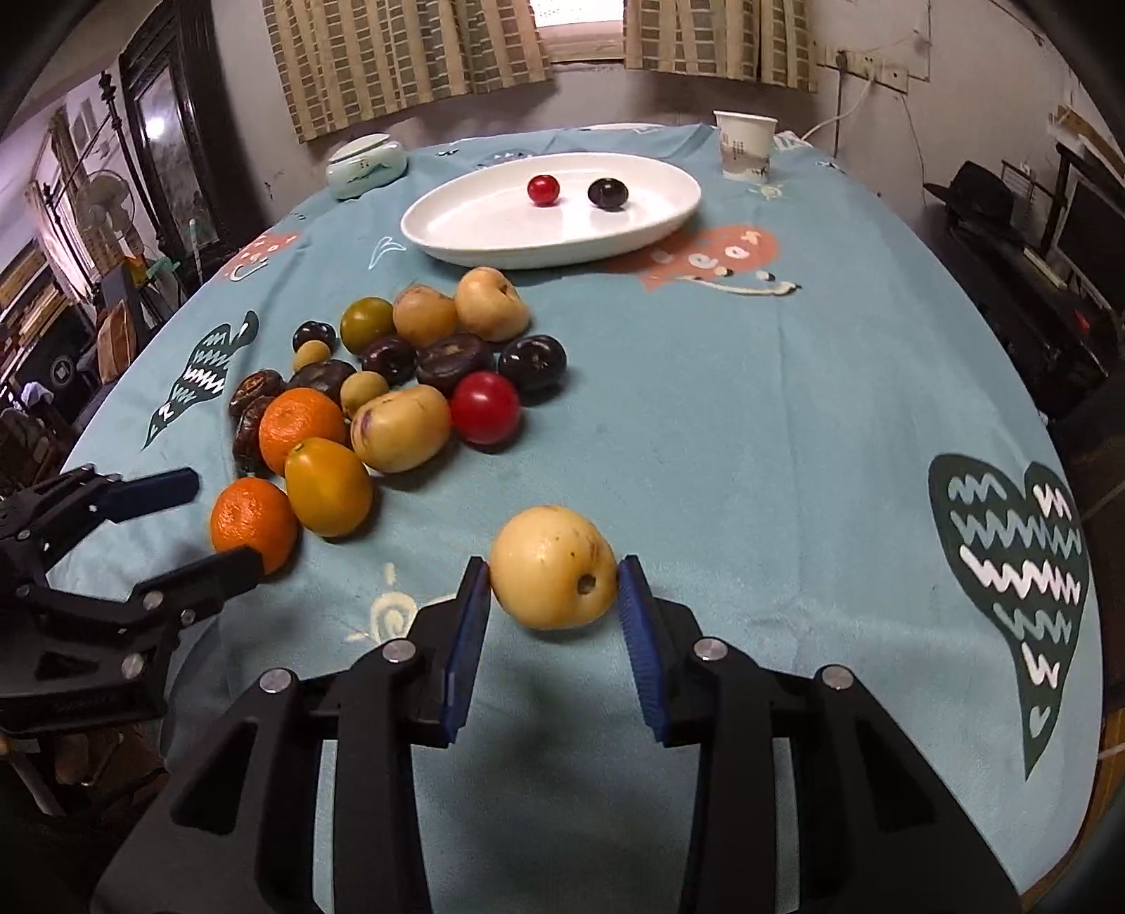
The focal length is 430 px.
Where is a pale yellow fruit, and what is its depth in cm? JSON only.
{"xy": [553, 569], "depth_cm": 10.5}
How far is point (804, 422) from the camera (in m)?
0.17
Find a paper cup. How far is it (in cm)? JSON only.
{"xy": [744, 134], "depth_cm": 32.9}
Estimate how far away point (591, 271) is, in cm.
26.4
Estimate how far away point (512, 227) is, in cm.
33.1
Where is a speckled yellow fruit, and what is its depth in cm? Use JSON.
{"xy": [330, 490], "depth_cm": 15.3}
